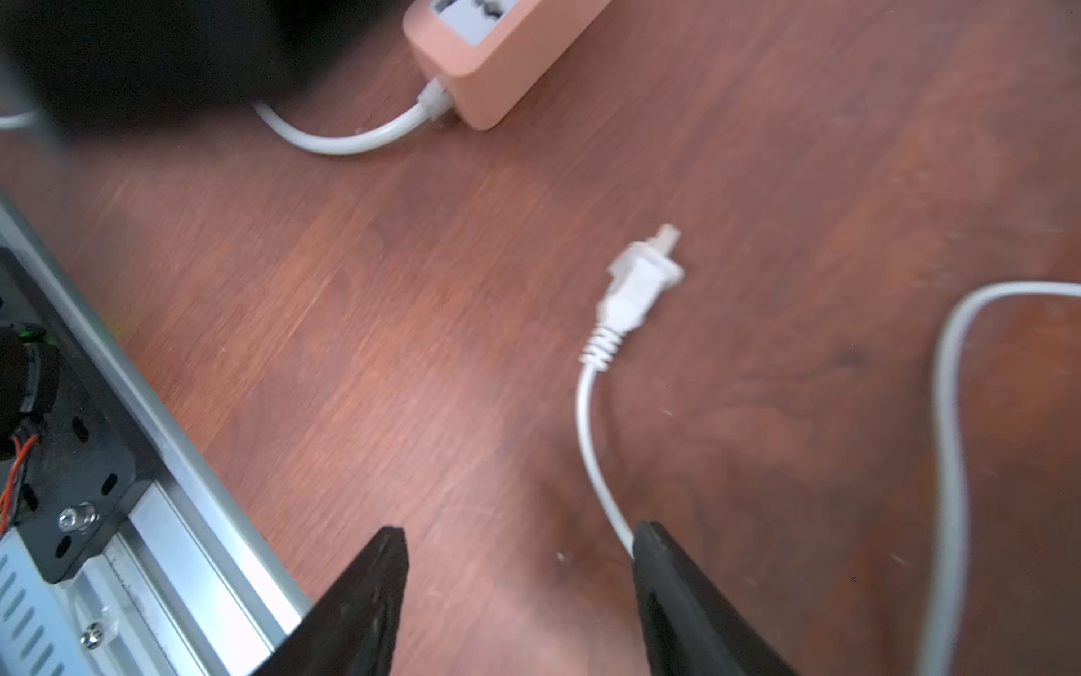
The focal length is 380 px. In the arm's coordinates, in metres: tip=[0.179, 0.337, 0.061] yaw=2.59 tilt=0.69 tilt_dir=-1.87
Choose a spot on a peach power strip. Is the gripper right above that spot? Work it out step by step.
Peach power strip: at (497, 53)
Where the gripper would land: (554, 503)
Offset right in the picture ≈ -0.018 m
Offset up in the picture ≈ 0.165 m
Picture right, in the arm's axes = (cos(yaw), sin(yaw)) = (cos(2.59), sin(2.59)) = (-0.852, 0.524)
Picture up, in the arm's axes = (-sin(yaw), cos(yaw)) = (-0.524, -0.852)
Move = offset right × picture right + offset up × picture up = -0.018 × (-0.852, 0.524) + 0.165 × (-0.524, -0.852) = (-0.071, -0.150) m
Goal = tip + move = (0.179, 0.337) + (-0.071, -0.150) = (0.108, 0.187) m
Distance to move = √((-0.071)² + (-0.150)²) = 0.166 m
Lined up (within 0.02 m)? 0.166 ≥ 0.02, so no
